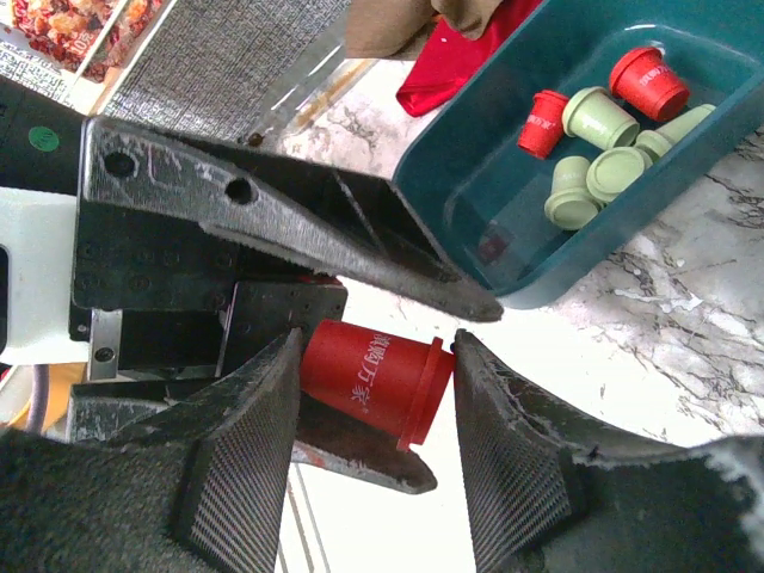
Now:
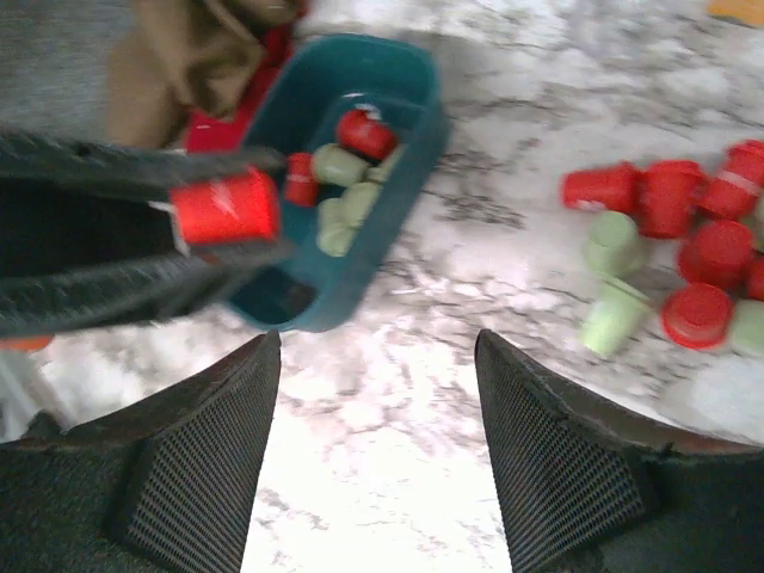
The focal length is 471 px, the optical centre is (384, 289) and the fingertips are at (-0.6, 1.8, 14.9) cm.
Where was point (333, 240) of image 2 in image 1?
[565, 208]
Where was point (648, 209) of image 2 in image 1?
out of view
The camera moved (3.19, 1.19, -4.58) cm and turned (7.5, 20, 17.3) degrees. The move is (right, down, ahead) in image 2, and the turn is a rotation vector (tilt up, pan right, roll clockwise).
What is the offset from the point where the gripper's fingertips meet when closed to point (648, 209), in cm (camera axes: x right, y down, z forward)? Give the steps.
In image 1: out of view, so can't triangulate
Depth ≈ 28.5 cm
Right of the camera ≈ 16.2 cm
Down from the camera ≈ -4.9 cm
Offset = (right, down, depth) - fingertips = (16.2, -4.9, 28.5) - (-0.6, 1.8, 14.9) = (16.8, -6.7, 13.6) cm
Is that point where the fingertips would close? no
